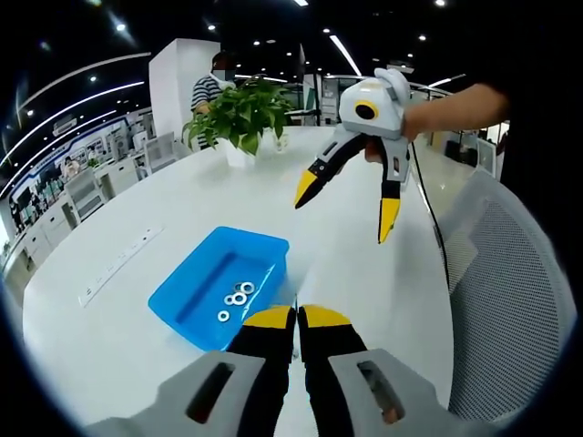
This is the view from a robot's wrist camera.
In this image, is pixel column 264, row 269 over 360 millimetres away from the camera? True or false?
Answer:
False
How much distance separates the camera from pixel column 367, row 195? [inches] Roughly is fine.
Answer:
Approximately 18 inches
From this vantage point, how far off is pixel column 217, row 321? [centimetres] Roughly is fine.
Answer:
Approximately 20 centimetres
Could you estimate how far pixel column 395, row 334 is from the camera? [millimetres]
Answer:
Approximately 173 millimetres
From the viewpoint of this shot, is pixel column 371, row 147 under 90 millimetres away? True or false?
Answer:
False
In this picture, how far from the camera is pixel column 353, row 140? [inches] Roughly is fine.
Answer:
Approximately 9 inches
